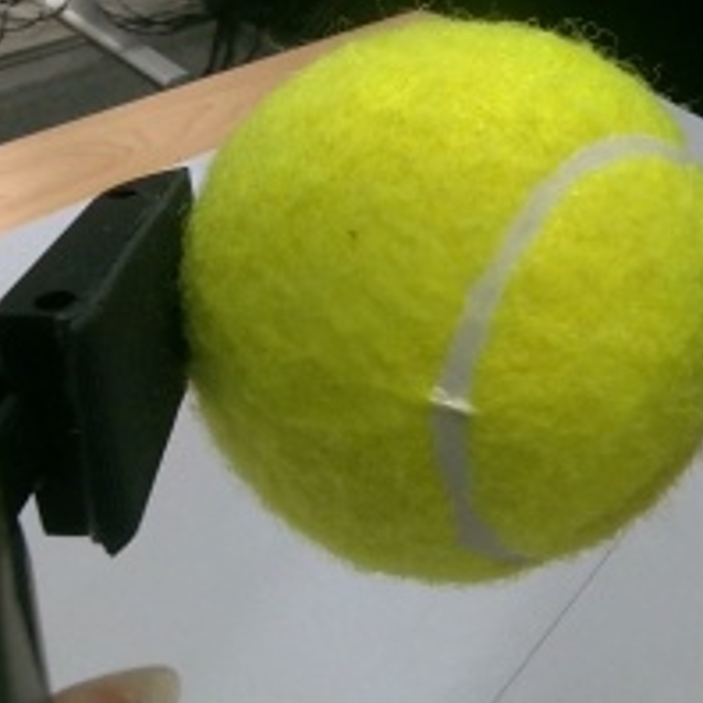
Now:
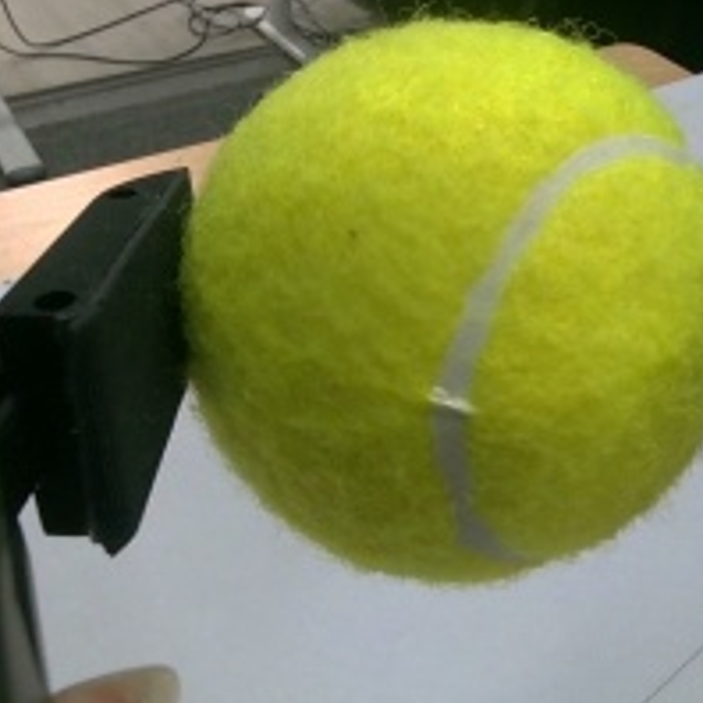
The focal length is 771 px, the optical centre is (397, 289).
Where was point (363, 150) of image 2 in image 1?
moved
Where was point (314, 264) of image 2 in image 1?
moved
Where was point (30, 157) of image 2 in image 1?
out of view
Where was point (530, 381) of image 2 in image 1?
moved
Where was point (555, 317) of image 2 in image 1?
moved
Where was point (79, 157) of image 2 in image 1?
out of view
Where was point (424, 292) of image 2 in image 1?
moved
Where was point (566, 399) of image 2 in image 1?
moved
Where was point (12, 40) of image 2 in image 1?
out of view
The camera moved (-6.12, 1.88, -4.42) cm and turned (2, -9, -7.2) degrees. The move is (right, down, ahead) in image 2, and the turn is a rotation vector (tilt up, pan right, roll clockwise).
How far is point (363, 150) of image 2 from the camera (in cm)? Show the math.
Match in image 1: it moved, so can't triangulate
Estimated depth: about 7.4 cm
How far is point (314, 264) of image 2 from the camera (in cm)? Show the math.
Match in image 1: it moved, so can't triangulate
Estimated depth: about 7.4 cm
